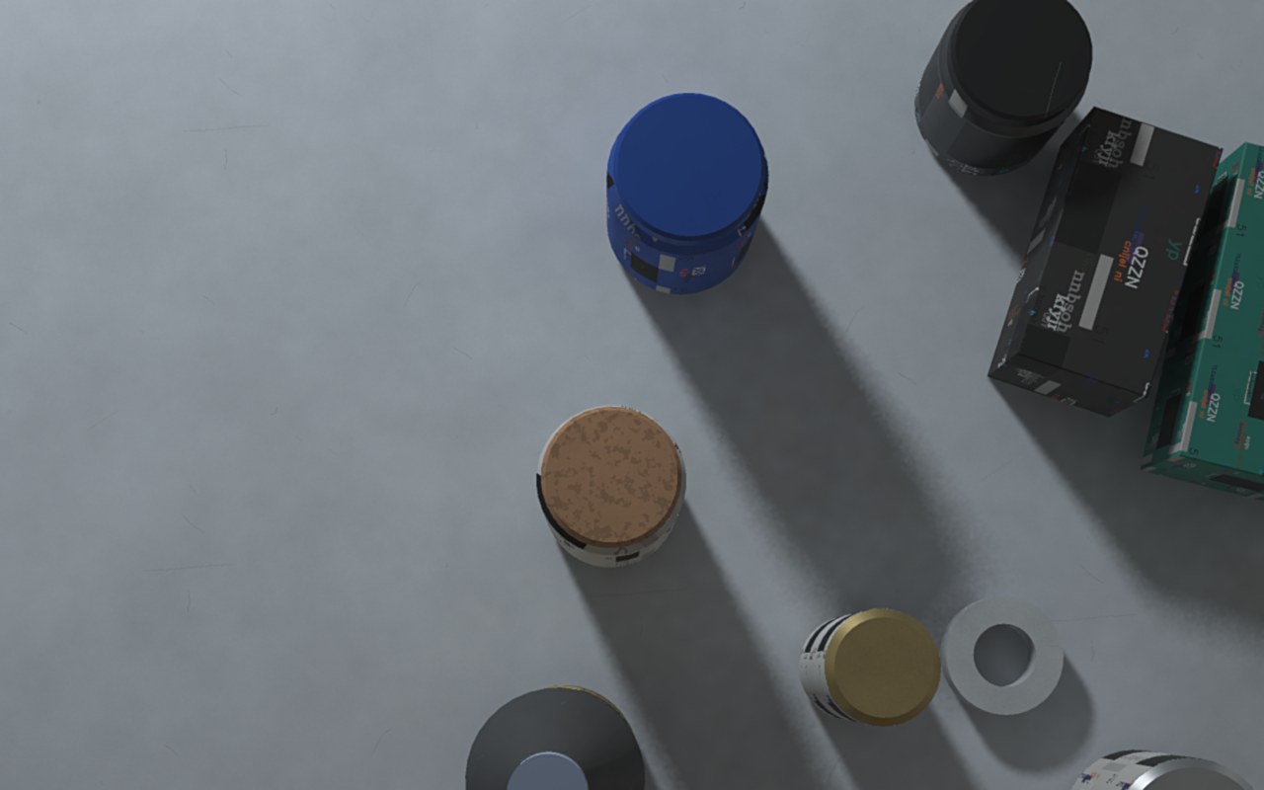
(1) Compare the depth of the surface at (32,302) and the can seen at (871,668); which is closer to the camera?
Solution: The can seen at (871,668) is closer.
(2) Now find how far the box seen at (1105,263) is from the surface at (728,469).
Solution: About 21.9 cm, straight-line.
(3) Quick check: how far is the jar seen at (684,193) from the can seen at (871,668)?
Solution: Best guess: 23.6 cm.
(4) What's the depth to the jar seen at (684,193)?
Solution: The camera is 96.1 cm from the jar seen at (684,193).
